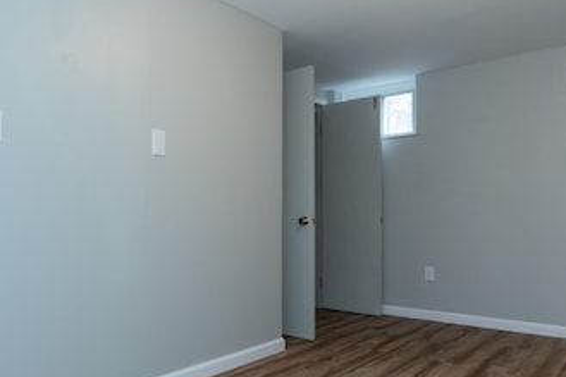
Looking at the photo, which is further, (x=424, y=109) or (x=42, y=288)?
(x=424, y=109)

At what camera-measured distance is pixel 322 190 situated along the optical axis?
17.3 ft

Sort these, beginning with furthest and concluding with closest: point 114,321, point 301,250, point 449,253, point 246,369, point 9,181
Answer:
point 449,253
point 301,250
point 246,369
point 114,321
point 9,181

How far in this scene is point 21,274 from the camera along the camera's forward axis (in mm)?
1897

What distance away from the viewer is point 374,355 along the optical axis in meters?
3.45

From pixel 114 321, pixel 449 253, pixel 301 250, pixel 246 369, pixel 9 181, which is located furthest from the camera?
pixel 449 253

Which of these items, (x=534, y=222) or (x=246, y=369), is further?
(x=534, y=222)

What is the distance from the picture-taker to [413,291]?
191 inches

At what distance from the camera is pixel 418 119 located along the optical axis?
4924 mm

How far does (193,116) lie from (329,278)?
9.58ft

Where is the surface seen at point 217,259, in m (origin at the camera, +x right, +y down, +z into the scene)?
(-0.41, 0.43, 2.92)

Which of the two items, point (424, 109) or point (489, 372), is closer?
point (489, 372)

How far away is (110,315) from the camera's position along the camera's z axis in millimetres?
2261

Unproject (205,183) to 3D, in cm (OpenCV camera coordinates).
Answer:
(-47, -3, 286)

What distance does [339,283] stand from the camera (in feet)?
16.8

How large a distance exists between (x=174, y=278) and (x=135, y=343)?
1.36 feet

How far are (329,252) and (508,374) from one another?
227 centimetres

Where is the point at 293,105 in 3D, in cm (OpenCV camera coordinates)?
(5, -64, 392)

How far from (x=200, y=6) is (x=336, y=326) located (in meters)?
2.85

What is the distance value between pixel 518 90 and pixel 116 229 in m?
3.60

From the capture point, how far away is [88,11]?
2.23m

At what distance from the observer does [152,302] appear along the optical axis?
248 centimetres

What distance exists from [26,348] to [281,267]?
1.97m
